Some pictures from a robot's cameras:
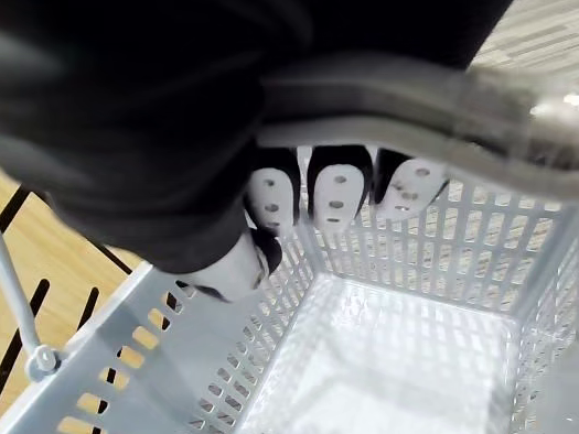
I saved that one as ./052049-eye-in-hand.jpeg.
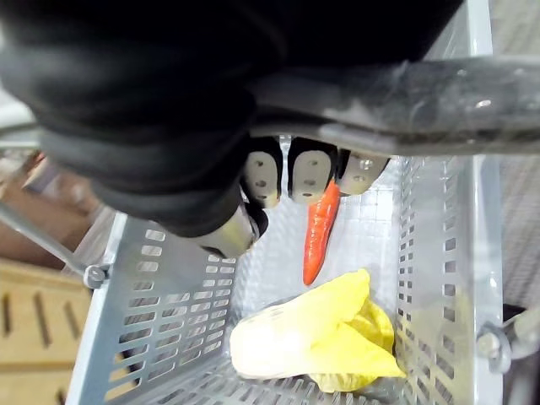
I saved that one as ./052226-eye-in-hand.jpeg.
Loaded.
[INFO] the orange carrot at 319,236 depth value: 32.6 cm
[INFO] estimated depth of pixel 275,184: 10.4 cm
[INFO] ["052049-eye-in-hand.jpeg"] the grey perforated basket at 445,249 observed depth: 29.0 cm
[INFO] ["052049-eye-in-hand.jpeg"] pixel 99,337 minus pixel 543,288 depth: -9.8 cm
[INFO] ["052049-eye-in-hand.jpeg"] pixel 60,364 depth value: 14.4 cm
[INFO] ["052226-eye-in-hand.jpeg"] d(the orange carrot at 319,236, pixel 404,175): 12.2 cm
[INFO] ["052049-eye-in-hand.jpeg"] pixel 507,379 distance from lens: 28.2 cm
